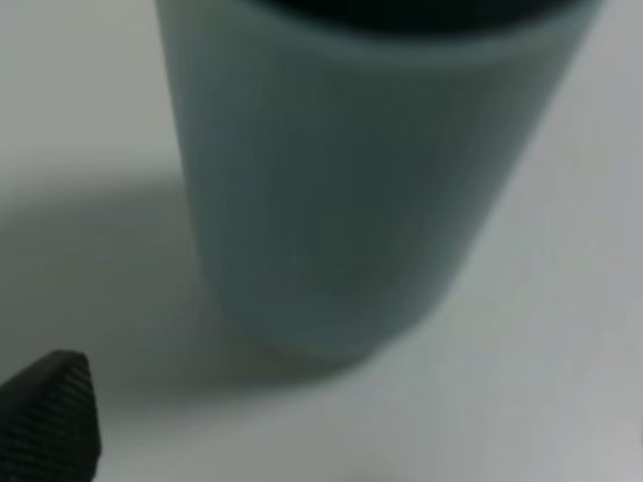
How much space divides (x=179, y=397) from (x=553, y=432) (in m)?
0.096

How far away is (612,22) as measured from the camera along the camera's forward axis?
26.8 cm

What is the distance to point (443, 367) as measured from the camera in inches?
7.54

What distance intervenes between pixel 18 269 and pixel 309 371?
0.272 feet

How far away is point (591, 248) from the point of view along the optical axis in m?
0.215

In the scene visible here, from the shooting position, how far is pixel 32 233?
7.77 inches

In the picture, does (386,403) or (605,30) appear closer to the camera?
(386,403)

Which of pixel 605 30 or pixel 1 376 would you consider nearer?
pixel 1 376

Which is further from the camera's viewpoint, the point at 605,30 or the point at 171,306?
the point at 605,30

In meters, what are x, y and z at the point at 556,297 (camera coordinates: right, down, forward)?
(0.067, 0.016, 0.206)

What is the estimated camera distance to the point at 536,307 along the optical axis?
203 mm

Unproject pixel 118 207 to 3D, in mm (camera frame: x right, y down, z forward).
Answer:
(-59, -10, 204)

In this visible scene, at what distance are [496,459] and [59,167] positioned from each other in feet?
0.480

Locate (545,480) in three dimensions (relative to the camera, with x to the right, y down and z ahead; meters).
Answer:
(0.056, 0.060, 0.179)

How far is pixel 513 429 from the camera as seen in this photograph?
0.607 ft

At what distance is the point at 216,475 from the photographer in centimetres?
17.1

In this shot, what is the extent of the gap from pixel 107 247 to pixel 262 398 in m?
0.061

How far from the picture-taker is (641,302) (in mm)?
208

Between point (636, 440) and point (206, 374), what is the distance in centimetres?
11.3

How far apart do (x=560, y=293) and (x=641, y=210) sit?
0.143 ft

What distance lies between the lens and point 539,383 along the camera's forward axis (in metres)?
0.192
